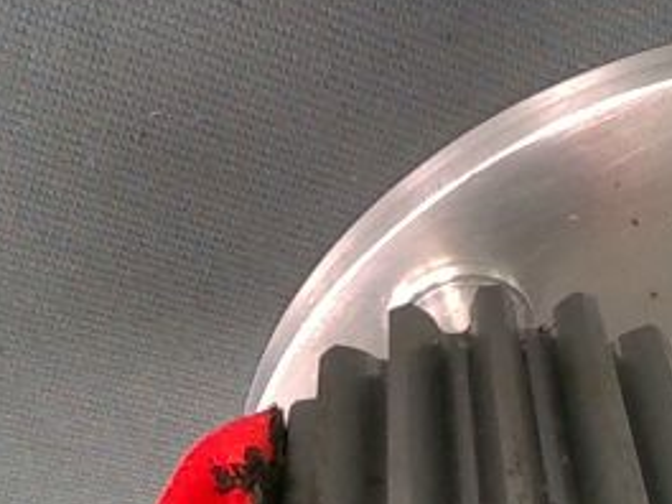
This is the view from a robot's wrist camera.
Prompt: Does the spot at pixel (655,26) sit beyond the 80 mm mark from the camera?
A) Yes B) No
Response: A

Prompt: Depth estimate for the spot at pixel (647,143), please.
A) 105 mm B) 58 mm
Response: A

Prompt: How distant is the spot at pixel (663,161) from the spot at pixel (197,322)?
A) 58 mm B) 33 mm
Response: A

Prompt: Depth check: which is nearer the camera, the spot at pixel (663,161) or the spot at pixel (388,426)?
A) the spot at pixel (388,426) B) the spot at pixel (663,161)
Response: A

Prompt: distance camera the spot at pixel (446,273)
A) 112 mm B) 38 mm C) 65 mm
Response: A

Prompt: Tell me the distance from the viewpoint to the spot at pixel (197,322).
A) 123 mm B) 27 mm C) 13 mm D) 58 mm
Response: A

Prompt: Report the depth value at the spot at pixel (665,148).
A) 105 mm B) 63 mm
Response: A

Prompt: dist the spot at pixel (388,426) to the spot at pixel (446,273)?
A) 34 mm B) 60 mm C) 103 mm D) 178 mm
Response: A

